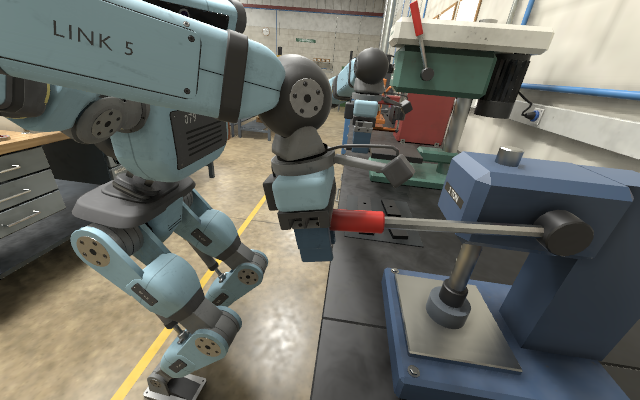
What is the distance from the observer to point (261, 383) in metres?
1.222

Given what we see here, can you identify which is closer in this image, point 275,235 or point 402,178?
point 402,178

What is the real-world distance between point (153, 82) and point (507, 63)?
1180mm

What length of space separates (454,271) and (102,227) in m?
0.913

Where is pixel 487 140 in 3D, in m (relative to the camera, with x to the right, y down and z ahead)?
(0.905, -0.321, 1.429)

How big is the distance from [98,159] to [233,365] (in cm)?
159.2

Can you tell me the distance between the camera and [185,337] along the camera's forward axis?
0.972 meters

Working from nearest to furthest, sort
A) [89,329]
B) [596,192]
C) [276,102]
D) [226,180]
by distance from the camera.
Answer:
[276,102] → [596,192] → [89,329] → [226,180]

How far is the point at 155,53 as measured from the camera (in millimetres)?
180

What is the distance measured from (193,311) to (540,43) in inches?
56.80

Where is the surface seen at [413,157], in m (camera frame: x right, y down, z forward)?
(0.383, -0.174, 1.083)

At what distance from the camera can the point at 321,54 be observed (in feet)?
34.655

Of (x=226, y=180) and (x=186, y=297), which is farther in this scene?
(x=226, y=180)

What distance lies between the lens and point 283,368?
129.0 centimetres

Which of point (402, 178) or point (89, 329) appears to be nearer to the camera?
point (402, 178)

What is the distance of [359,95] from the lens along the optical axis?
600 millimetres

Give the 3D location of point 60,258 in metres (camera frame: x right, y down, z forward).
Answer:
(-1.803, 0.406, 1.839)

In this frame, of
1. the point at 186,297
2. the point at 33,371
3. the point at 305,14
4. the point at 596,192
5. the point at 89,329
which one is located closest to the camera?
the point at 596,192

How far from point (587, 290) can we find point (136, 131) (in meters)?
0.871

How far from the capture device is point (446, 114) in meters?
1.730

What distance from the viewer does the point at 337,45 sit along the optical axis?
407.80 inches

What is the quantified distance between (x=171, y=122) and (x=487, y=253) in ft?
2.925

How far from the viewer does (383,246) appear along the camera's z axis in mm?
721
